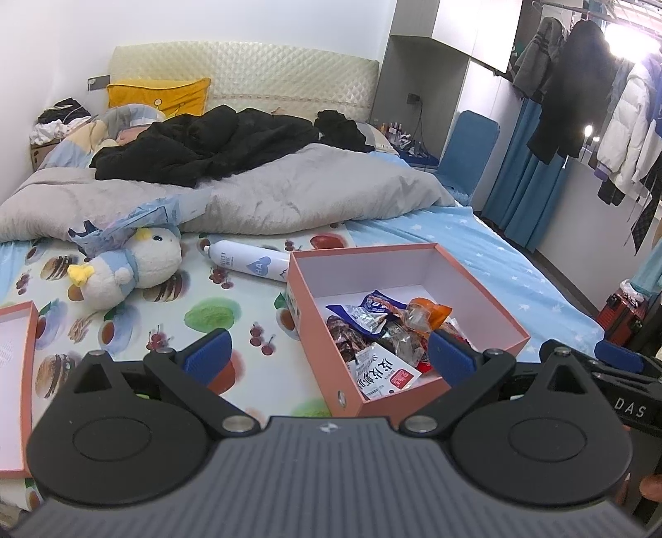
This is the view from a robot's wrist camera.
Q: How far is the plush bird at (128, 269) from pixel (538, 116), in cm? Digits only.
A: 269.4
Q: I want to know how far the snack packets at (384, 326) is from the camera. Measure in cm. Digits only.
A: 52.8
